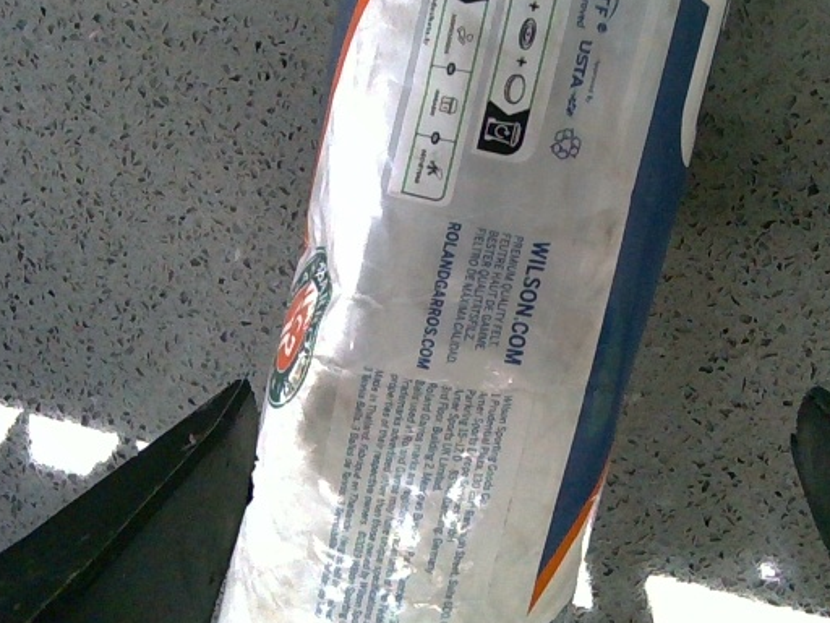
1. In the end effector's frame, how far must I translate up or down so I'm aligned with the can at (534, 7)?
5.5 cm up
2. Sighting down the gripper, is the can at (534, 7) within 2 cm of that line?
No
